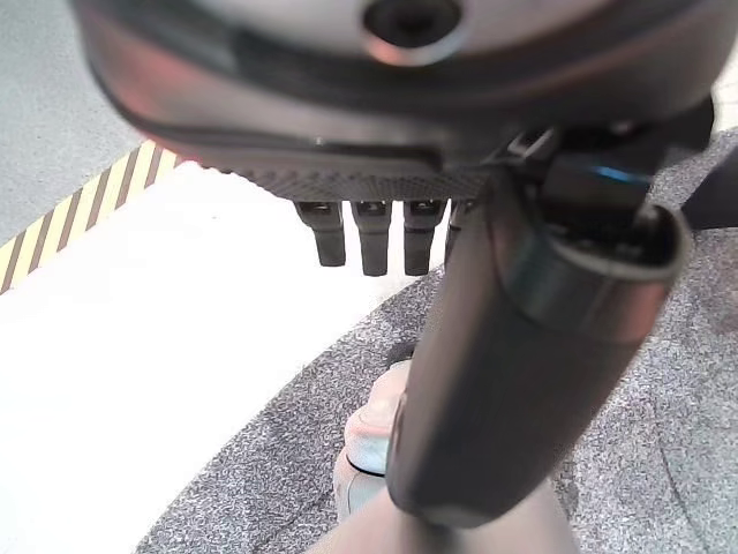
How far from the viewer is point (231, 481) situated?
48.1 centimetres

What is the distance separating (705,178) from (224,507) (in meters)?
0.797

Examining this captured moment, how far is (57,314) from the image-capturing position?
539mm

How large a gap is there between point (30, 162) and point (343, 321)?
2.080 feet

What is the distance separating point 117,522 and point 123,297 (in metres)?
0.319

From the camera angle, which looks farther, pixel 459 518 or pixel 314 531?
pixel 314 531

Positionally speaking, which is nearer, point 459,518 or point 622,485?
point 459,518

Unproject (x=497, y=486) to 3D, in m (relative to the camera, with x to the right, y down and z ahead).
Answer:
(0.023, 0.041, 0.074)

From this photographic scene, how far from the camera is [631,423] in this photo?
465 mm

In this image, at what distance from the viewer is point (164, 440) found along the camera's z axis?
497 mm

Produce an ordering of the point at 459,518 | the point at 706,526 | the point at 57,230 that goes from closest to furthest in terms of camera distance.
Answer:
1. the point at 459,518
2. the point at 706,526
3. the point at 57,230

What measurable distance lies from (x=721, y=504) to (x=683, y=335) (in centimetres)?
22.3

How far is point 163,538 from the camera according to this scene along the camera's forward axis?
472 mm

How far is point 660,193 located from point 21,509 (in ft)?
3.433

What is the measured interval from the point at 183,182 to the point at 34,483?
496 millimetres

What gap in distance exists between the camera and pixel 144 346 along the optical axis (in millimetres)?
522

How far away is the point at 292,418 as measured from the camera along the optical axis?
49.2cm

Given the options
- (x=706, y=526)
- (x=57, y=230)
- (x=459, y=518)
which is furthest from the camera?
(x=57, y=230)

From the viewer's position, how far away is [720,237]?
500 millimetres

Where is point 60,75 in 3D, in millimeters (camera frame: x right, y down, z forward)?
(-610, -401, 638)

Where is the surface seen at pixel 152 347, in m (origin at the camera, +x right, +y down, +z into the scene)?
(-0.350, 0.086, 0.521)

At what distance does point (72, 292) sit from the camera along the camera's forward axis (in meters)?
0.544
